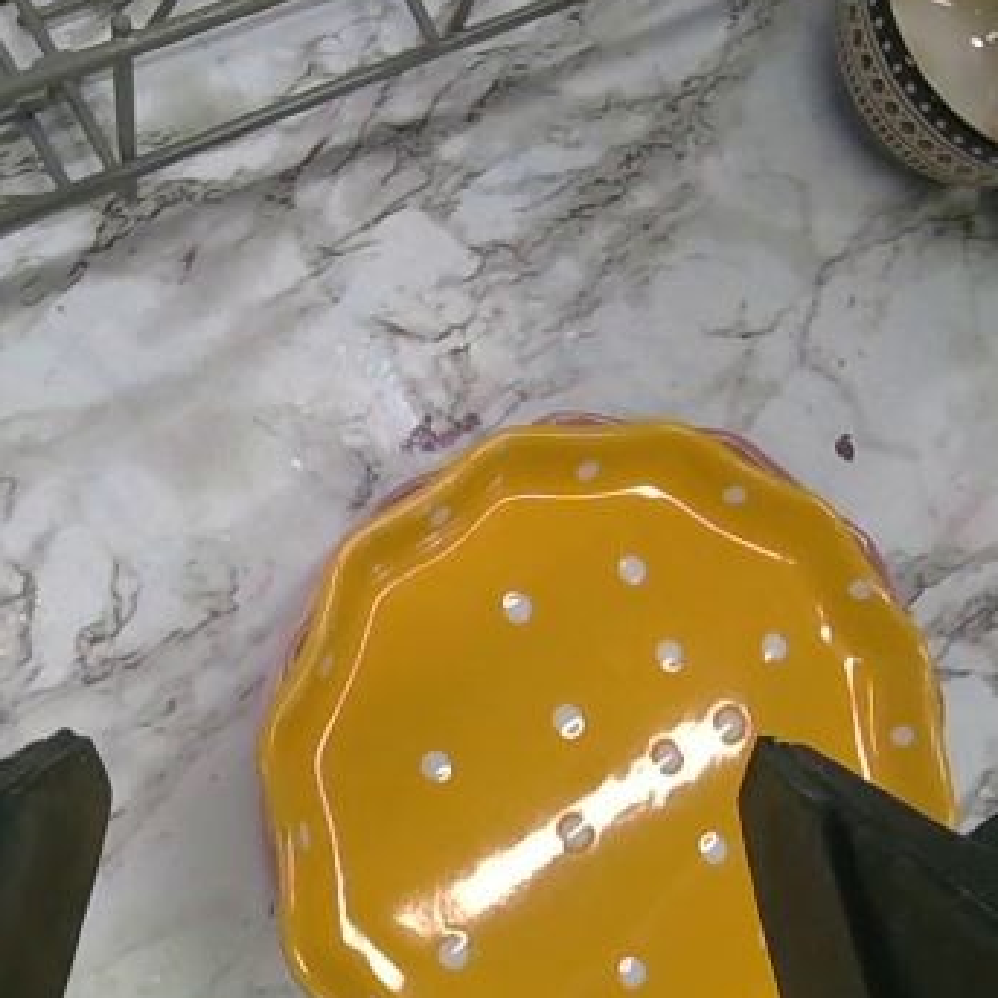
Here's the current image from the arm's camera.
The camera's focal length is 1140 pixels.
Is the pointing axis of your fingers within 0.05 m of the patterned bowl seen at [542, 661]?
No
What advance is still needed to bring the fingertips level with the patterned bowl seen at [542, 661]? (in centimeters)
Estimated 10.6 cm.
